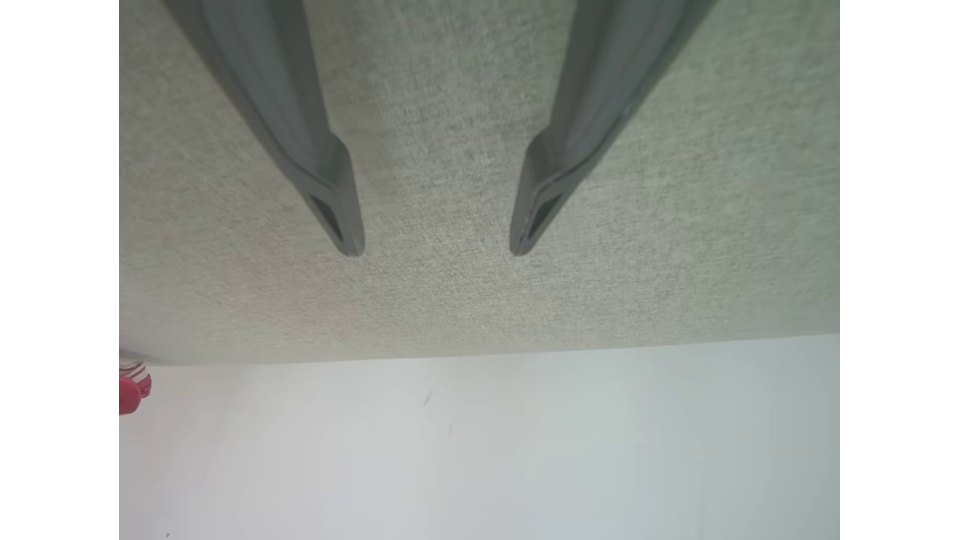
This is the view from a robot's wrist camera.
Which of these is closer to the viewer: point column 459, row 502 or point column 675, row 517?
Weighing point column 459, row 502 against point column 675, row 517 for camera distance, the nearer is point column 675, row 517.
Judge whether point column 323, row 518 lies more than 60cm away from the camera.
no
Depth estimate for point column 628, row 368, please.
Looking through the camera, point column 628, row 368 is about 41.6cm away.
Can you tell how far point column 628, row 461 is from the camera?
The camera is separated from point column 628, row 461 by 36.7cm.
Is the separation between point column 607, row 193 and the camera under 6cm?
no
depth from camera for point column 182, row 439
The distance from the camera to point column 182, row 439 comes out to 53.1cm.
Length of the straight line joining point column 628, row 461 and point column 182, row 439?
The segment joining point column 628, row 461 and point column 182, row 439 has a length of 65.2cm.
